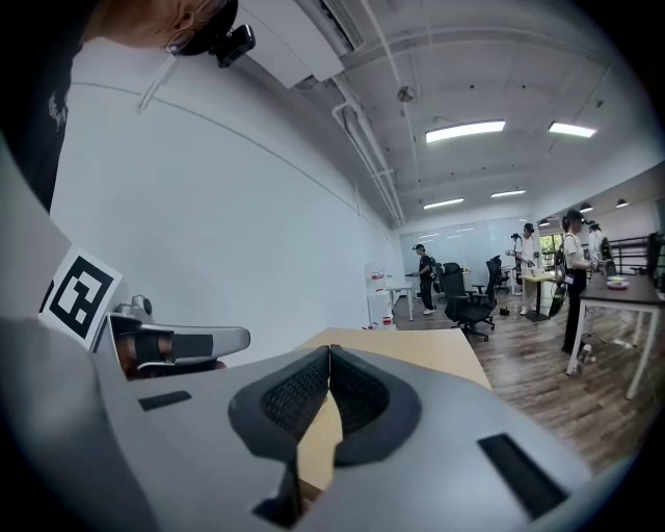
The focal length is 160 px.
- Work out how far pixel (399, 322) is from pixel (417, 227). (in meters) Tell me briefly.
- My estimate is 3.40 meters.
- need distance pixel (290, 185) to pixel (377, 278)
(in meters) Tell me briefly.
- Around 1.66 meters, point to point.
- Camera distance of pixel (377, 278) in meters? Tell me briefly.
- 2.18 meters, roughly.
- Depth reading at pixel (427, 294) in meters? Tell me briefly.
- Somewhere near 3.39 meters.
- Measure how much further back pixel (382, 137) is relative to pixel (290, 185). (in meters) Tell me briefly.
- About 1.27 meters further away.
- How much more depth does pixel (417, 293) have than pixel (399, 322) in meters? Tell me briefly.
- 1.85 meters behind.
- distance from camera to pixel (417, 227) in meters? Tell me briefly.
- About 4.78 meters.
